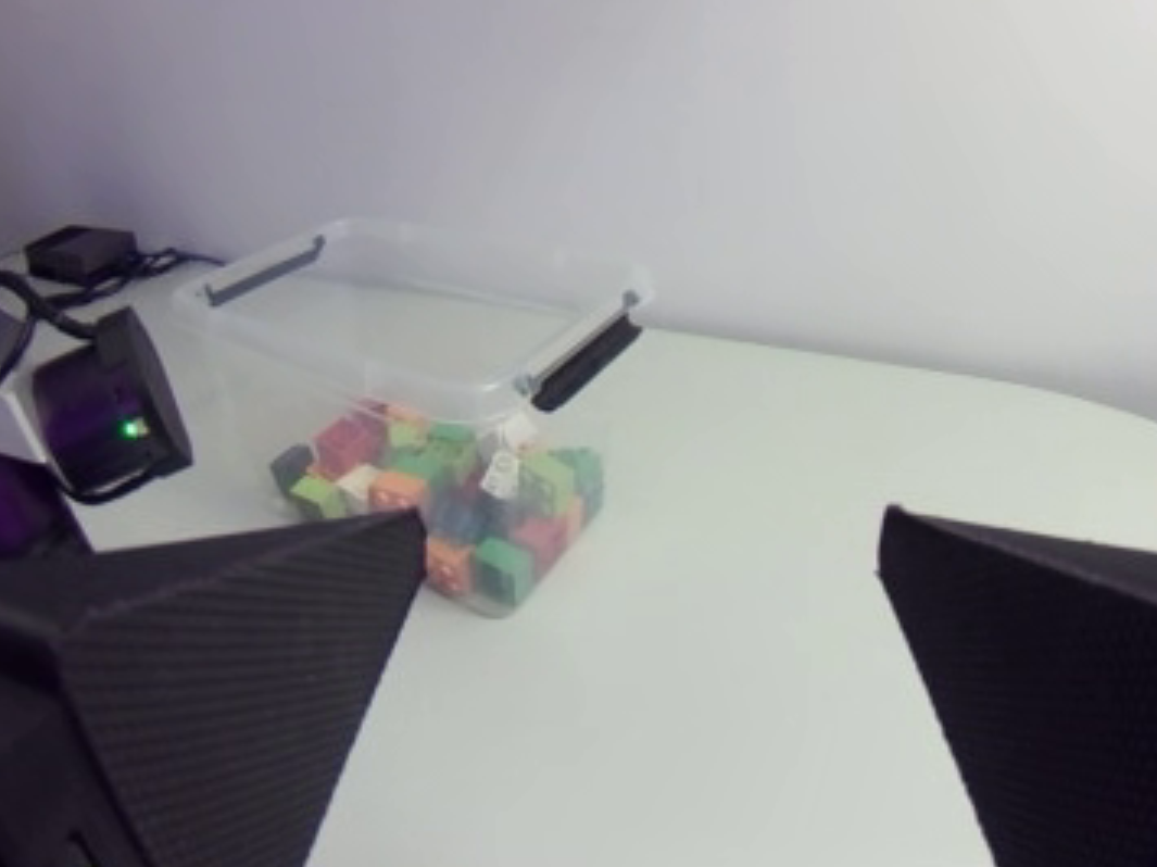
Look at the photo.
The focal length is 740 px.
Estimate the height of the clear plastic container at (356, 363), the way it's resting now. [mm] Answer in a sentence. It's 179 mm tall.
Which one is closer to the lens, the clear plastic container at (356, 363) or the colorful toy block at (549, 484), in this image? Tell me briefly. Going with the clear plastic container.
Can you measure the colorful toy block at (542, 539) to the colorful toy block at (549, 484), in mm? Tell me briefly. 40 mm
